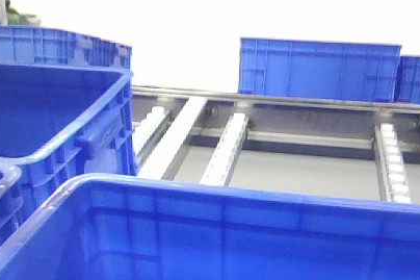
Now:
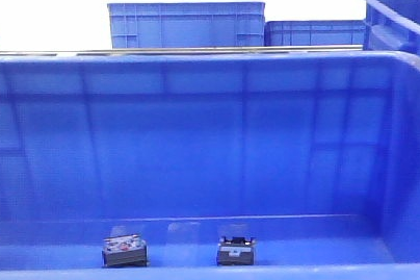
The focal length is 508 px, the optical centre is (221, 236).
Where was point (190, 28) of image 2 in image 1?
[319, 68]
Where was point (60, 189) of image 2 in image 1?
out of view
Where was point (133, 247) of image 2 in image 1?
out of view
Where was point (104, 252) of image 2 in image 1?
out of view
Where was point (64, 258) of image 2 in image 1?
out of view
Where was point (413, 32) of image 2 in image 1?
out of view
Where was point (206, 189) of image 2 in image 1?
out of view
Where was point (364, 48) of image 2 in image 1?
out of view
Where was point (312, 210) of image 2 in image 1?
out of view
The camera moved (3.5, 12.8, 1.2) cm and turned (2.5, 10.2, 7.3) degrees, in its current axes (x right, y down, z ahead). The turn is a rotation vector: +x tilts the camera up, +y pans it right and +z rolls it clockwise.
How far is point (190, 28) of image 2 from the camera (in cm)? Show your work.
Same point in image 1: (319, 68)
Lens distortion: small
Without the rotation = (319, 68) rotated by (-2.5, -10.2, -7.3) degrees = (207, 89)
Shift in y = 89 - 28 = 61 px
Pixels from centre = 89 - 236 = -147 px
Depth = (focal length · move down - pixels from centre · move ahead) / shift = (508 · 12.8 - (-147) · 1.2) / 61 = (6502.4 - (-176.4)) / 61 = 6678.8 / 61 = 109.5 cm
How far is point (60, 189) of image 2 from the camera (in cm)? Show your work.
Same point in image 1: out of view, so can't triangulate
Depth ≈ 46.7 cm
